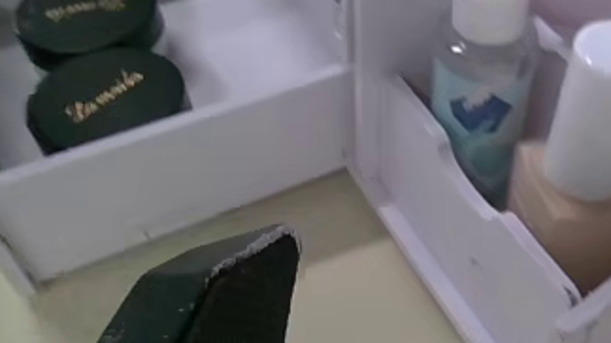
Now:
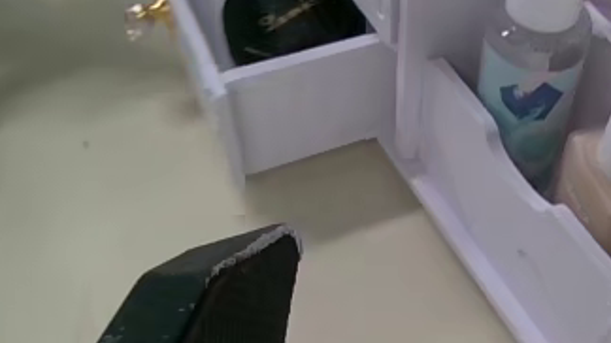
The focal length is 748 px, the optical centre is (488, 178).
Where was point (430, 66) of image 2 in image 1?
[386, 83]
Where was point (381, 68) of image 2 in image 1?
[344, 93]
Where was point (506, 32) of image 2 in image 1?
[457, 48]
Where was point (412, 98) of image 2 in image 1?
[370, 116]
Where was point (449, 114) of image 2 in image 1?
[404, 128]
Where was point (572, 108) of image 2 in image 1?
[524, 122]
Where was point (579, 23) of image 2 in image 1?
[525, 36]
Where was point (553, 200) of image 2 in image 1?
[502, 209]
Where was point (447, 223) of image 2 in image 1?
[406, 239]
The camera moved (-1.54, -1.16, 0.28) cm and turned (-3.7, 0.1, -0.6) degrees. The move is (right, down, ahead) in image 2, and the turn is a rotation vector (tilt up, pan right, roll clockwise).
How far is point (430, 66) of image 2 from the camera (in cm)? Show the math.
Match in image 1: (386, 83)
Lens distortion: small
Without the rotation = (386, 83) rotated by (3.7, -0.1, 0.6) degrees = (385, 32)
Disparity in x = 385 - 430 = -45 px
Pixels from centre = 385 - 488 = -103 px
Depth = (focal length × move right - pixels from centre × move ahead) / disparity = (748 × (-1.54) - (-103) × 0.28) / (-45) = (-1151.92 - (-28.84)) / (-45) = -1123.08 / (-45) = 25.0 cm
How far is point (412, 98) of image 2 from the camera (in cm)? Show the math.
Match in image 1: (370, 116)
Lens distortion: small
Without the rotation = (370, 116) rotated by (3.7, -0.1, 0.6) degrees = (369, 66)
Disparity in x = 369 - 412 = -43 px
Pixels from centre = 369 - 488 = -119 px
Depth = (focal length × move right - pixels from centre × move ahead) / disparity = (748 × (-1.54) - (-119) × 0.28) / (-43) = (-1151.92 - (-33.32)) / (-43) = -1118.6 / (-43) = 26.0 cm
